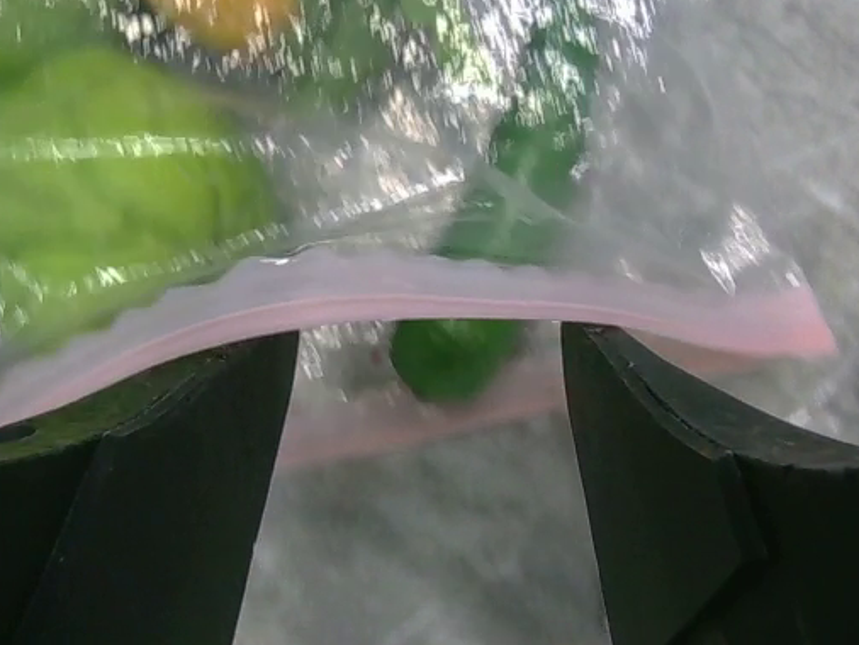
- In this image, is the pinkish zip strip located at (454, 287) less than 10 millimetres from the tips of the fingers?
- No
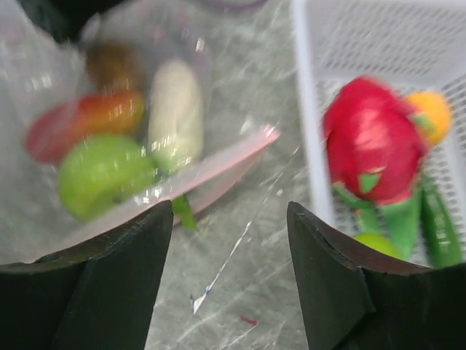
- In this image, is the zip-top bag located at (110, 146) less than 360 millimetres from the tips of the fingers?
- Yes
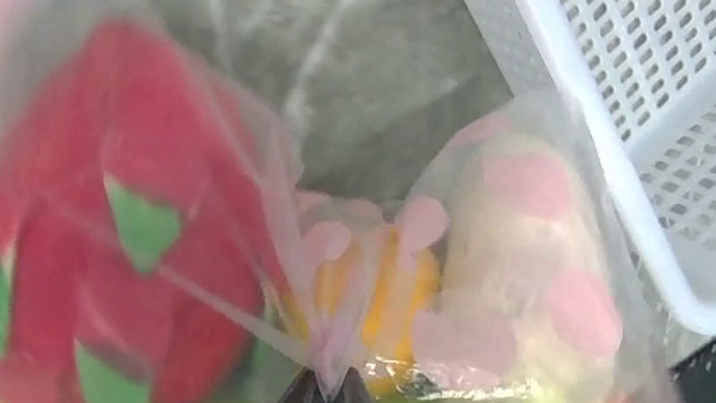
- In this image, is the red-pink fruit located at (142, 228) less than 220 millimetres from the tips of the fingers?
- Yes
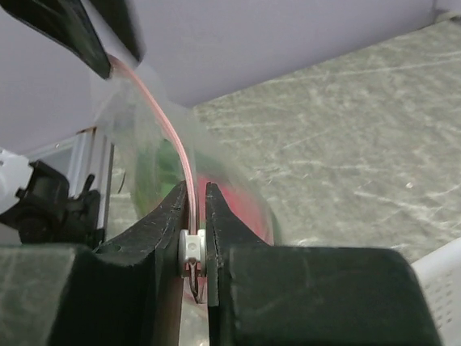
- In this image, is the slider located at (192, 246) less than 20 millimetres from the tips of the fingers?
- No
